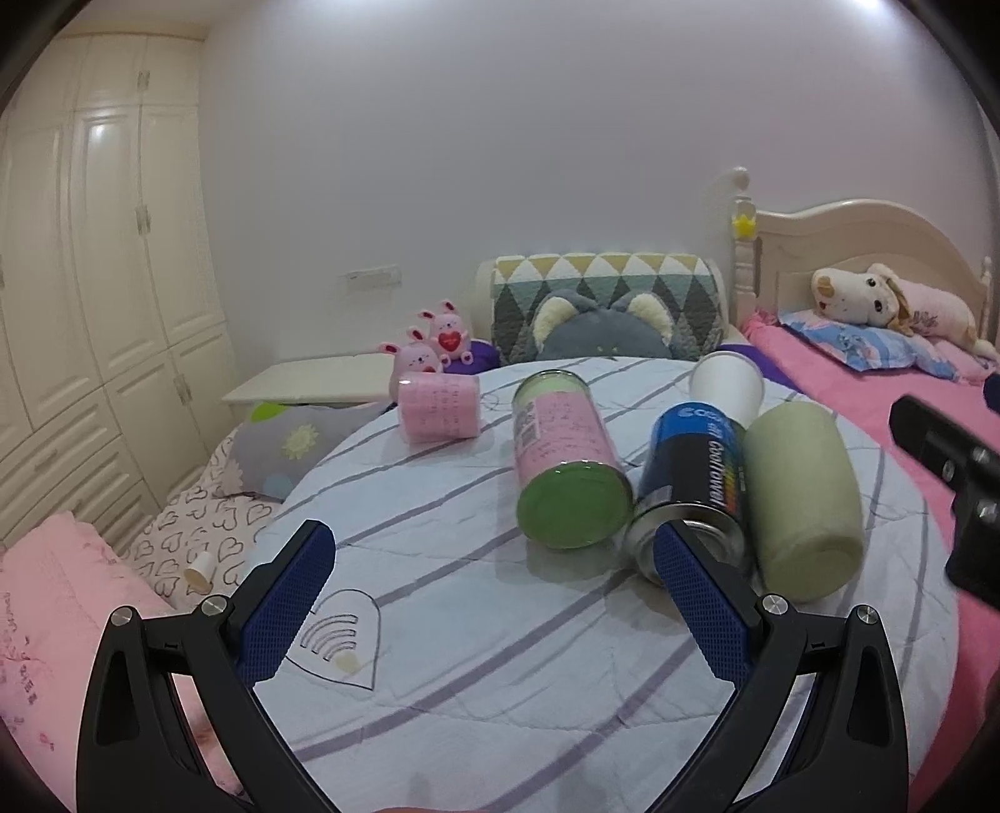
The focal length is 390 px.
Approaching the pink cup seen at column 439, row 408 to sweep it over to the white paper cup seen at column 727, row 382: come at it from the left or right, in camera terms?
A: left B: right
A: left
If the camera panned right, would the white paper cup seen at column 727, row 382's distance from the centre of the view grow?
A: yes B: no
B: no
